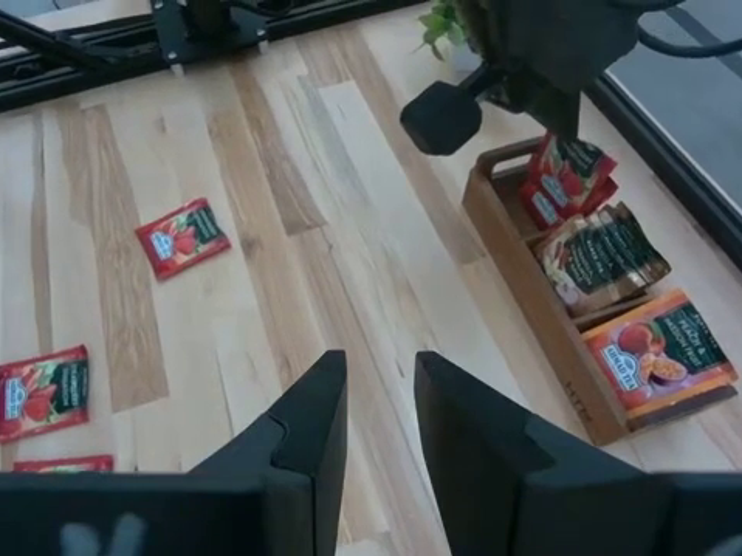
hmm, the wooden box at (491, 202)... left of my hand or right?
right
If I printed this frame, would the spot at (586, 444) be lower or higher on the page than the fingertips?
lower
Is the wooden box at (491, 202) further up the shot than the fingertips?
yes
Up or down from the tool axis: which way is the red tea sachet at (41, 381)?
down
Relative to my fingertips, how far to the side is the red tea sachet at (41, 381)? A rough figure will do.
left: 25cm
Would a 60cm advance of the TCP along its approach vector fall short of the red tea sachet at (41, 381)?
no
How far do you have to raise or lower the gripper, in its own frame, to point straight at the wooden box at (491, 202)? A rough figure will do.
down: 3cm
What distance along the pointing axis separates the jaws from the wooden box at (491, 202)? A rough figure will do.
roughly 32cm
